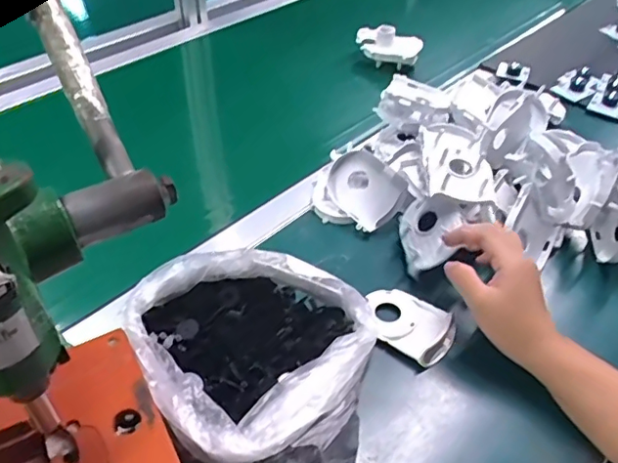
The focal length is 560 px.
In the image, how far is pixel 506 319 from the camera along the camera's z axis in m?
0.437

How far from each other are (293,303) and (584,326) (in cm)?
29.8

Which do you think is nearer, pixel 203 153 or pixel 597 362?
pixel 597 362

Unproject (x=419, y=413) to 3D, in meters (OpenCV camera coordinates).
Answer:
(0.087, 0.143, 0.436)

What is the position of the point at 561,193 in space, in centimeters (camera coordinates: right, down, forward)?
(24.8, -3.7, 54.7)

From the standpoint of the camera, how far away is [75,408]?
0.357 meters

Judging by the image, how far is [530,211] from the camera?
53.8cm

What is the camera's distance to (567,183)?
0.527 metres

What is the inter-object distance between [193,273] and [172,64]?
683 mm

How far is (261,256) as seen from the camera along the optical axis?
46.9 centimetres

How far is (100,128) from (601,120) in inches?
26.69

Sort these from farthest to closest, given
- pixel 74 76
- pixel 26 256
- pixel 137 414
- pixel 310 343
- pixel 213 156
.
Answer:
pixel 213 156, pixel 310 343, pixel 137 414, pixel 74 76, pixel 26 256

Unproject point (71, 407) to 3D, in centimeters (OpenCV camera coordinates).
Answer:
(-15.2, 11.3, 35.7)

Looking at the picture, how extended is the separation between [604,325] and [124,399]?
45.3 centimetres

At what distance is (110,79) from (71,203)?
2.984 ft

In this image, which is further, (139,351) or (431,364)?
(431,364)

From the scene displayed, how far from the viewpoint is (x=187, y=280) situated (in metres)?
0.455

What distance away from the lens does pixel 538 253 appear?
54.2cm

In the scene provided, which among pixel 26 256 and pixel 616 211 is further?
pixel 616 211

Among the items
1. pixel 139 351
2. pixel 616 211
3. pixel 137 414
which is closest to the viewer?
pixel 137 414

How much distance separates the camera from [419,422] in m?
0.431

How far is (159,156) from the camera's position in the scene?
1.163 metres

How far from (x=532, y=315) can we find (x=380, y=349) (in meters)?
0.126
